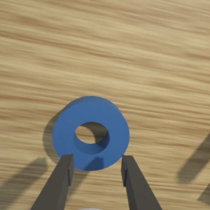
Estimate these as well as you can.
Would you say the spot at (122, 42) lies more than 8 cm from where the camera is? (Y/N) Y.
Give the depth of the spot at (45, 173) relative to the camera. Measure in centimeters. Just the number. 17.1
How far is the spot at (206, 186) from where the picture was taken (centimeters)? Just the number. 19.7
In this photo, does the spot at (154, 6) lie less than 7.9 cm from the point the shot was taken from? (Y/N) N.
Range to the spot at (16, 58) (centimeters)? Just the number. 13.6
